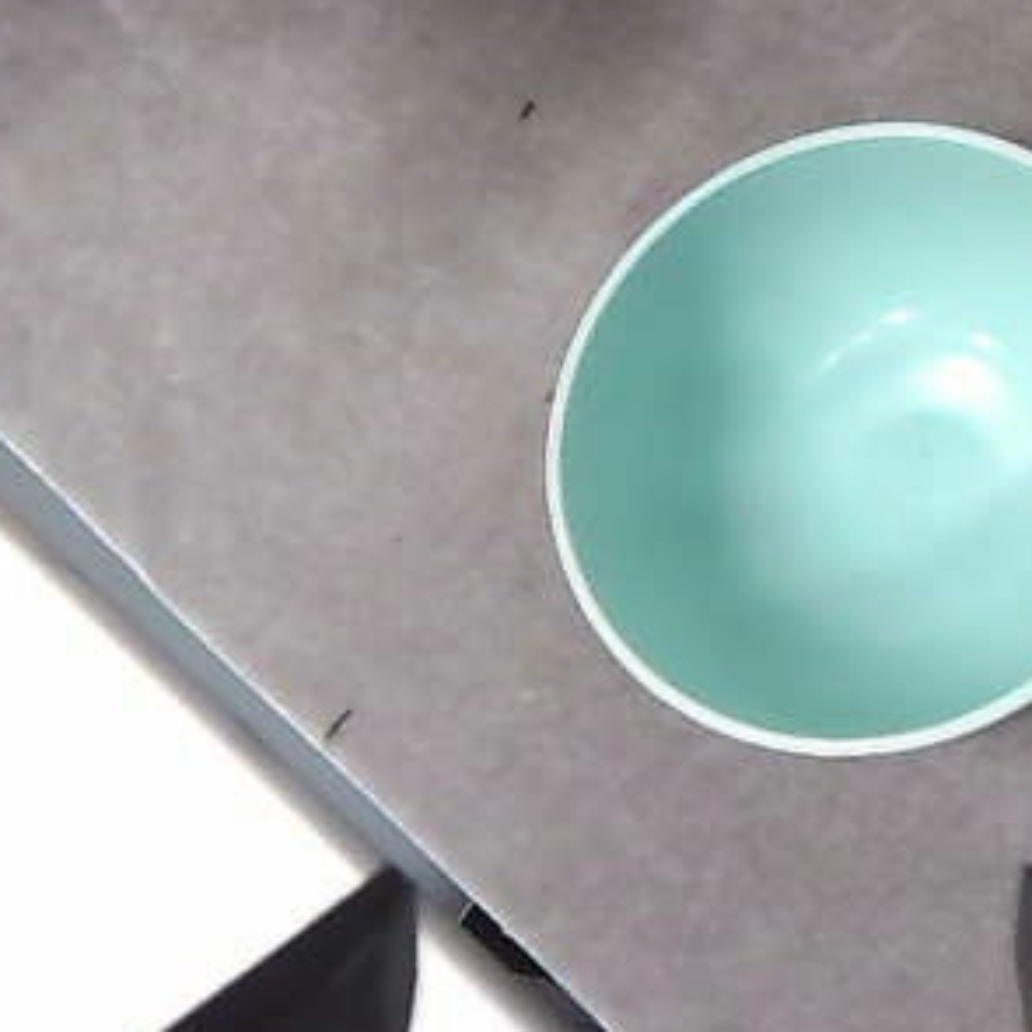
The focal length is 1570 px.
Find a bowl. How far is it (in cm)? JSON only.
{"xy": [872, 411], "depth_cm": 34.2}
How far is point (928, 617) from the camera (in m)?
0.32
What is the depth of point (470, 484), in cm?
37.4
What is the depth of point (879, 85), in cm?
36.3
